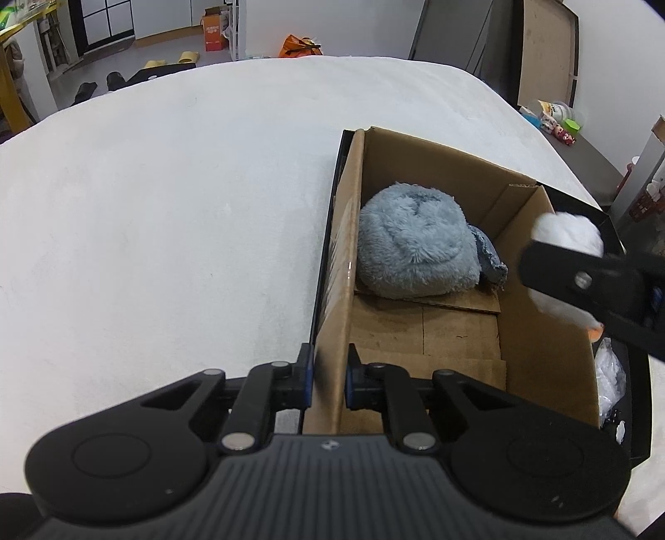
the fluffy grey-blue plush observed depth:
15.8 cm
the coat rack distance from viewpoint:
Coat rack not visible
